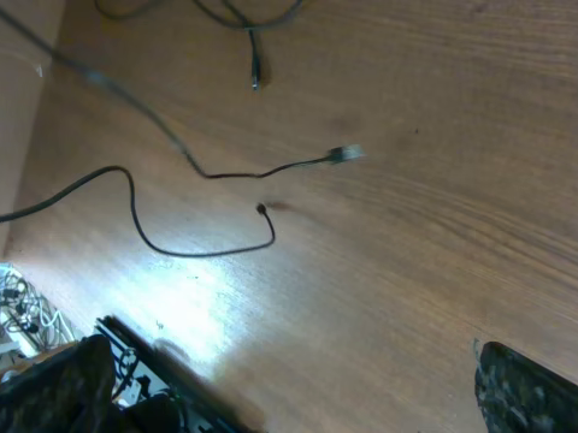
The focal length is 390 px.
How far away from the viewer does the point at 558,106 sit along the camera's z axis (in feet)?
1.08

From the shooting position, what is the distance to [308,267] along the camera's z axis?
1.468 ft

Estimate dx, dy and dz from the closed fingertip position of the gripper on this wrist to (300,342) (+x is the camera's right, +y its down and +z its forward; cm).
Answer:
(1.1, 11.0, 35.4)

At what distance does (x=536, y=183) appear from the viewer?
33.5 cm

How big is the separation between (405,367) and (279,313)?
0.15 m

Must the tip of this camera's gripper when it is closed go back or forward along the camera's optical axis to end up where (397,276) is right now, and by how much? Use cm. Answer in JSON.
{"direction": "forward", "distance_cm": 30.0}

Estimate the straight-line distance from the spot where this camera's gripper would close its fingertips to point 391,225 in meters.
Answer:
0.32

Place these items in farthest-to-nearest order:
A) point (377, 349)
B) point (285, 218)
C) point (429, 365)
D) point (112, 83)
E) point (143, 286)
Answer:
point (112, 83), point (143, 286), point (285, 218), point (377, 349), point (429, 365)

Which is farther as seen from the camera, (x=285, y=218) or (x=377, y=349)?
(x=285, y=218)

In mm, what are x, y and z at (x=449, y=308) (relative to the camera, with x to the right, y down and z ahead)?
(154, 88, 368)

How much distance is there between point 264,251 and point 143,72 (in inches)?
13.95

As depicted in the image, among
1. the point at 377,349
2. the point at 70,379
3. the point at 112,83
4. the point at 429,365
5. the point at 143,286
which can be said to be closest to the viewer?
the point at 70,379

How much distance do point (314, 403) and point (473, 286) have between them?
218 mm

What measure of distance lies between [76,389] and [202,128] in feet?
1.61

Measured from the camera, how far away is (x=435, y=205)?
37.9cm

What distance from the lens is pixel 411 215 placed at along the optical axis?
15.38 inches

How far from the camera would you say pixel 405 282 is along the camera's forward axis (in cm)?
39.1

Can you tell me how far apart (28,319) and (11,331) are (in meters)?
0.19

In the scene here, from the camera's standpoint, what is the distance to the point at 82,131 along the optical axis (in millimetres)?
684

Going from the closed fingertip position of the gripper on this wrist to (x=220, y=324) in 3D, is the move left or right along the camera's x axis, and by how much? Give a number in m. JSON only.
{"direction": "left", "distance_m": 0.090}

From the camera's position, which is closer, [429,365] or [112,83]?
[429,365]

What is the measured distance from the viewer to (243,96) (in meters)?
0.51

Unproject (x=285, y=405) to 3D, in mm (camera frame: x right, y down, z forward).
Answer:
(-3, 222, 456)

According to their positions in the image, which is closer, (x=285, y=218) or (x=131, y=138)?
(x=285, y=218)

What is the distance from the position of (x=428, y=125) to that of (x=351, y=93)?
95 millimetres

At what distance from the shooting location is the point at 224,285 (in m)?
0.51

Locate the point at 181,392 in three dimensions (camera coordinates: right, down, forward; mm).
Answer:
(-142, 233, 518)
